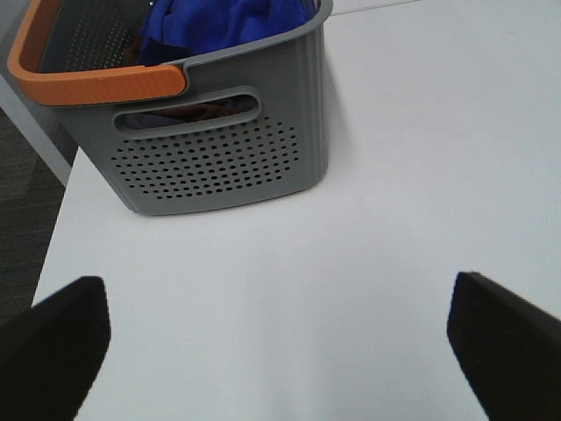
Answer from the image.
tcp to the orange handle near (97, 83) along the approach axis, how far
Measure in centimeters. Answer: 22.2
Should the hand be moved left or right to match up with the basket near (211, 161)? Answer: left
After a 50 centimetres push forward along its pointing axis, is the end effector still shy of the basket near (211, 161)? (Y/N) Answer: N
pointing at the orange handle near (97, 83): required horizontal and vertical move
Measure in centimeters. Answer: 12.8 to the left / 3.3 up
